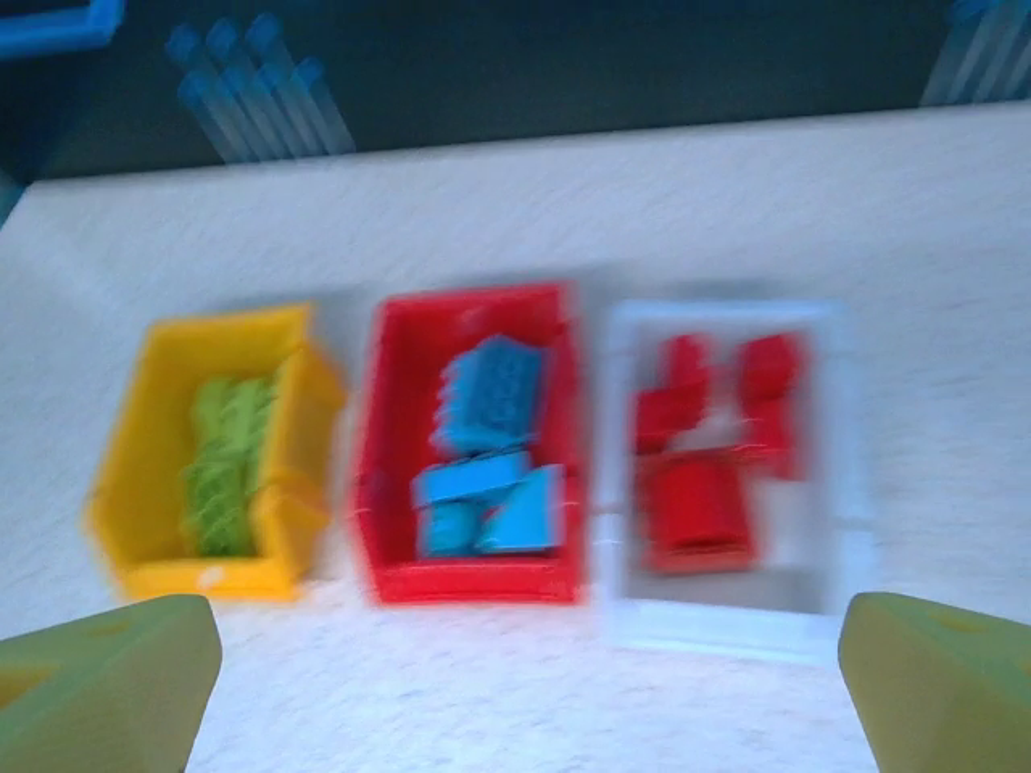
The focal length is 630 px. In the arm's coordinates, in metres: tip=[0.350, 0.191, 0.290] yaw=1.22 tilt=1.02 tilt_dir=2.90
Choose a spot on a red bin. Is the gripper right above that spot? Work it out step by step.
Red bin: at (467, 580)
Spot straight below the gripper: (617, 733)
Offset right in the image ≈ -0.073 m
Offset up in the image ≈ 0.072 m
Image right, in the arm's axes = (cos(yaw), sin(yaw)) = (cos(1.22), sin(1.22)) = (0.344, 0.939)
Image up, in the arm's axes = (-sin(yaw), cos(yaw)) = (-0.939, 0.344)
Move = offset right × image right + offset up × image up = -0.073 × (0.344, 0.939) + 0.072 × (-0.939, 0.344) = (-0.093, -0.044) m
Goal = tip + move = (0.350, 0.191) + (-0.093, -0.044) = (0.257, 0.147) m
Distance to move = √((-0.093)² + (-0.044)²) = 0.103 m
Lined up (within 0.02 m)? 0.103 ≥ 0.02, so no
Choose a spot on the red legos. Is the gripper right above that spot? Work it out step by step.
Red legos: at (701, 516)
Spot straight below the gripper: (617, 733)
Offset right in the image ≈ 0.053 m
Offset up in the image ≈ 0.095 m
Image right, in the arm's axes = (cos(yaw), sin(yaw)) = (cos(1.22), sin(1.22)) = (0.344, 0.939)
Image up, in the arm's axes = (-sin(yaw), cos(yaw)) = (-0.939, 0.344)
Move = offset right × image right + offset up × image up = 0.053 × (0.344, 0.939) + 0.095 × (-0.939, 0.344) = (-0.071, 0.082) m
Goal = tip + move = (0.350, 0.191) + (-0.071, 0.082) = (0.279, 0.273) m
Distance to move = √((-0.071)² + 0.082²) = 0.108 m
Lined up (within 0.02 m)? 0.108 ≥ 0.02, so no
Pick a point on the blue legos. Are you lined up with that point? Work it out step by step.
Blue legos: at (492, 395)
Spot straight below the gripper: (617, 733)
Offset right in the image ≈ -0.059 m
Offset up in the image ≈ 0.182 m
Image right, in the arm's axes = (cos(yaw), sin(yaw)) = (cos(1.22), sin(1.22)) = (0.344, 0.939)
Image up, in the arm's axes = (-sin(yaw), cos(yaw)) = (-0.939, 0.344)
Move = offset right × image right + offset up × image up = -0.059 × (0.344, 0.939) + 0.182 × (-0.939, 0.344) = (-0.191, 0.007) m
Goal = tip + move = (0.350, 0.191) + (-0.191, 0.007) = (0.159, 0.198) m
Distance to move = √((-0.191)² + 0.007²) = 0.191 m
Lined up (within 0.02 m)? 0.191 ≥ 0.02, so no
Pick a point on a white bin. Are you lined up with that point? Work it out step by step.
White bin: at (725, 620)
Spot straight below the gripper: (617, 733)
Offset right in the image ≈ 0.058 m
Offset up in the image ≈ 0.046 m
Image right, in the arm's axes = (cos(yaw), sin(yaw)) = (cos(1.22), sin(1.22)) = (0.344, 0.939)
Image up, in the arm's axes = (-sin(yaw), cos(yaw)) = (-0.939, 0.344)
Move = offset right × image right + offset up × image up = 0.058 × (0.344, 0.939) + 0.046 × (-0.939, 0.344) = (-0.023, 0.070) m
Goal = tip + move = (0.350, 0.191) + (-0.023, 0.070) = (0.327, 0.261) m
Distance to move = √((-0.023)² + 0.070²) = 0.074 m
Lined up (within 0.02 m)? 0.074 ≥ 0.02, so no
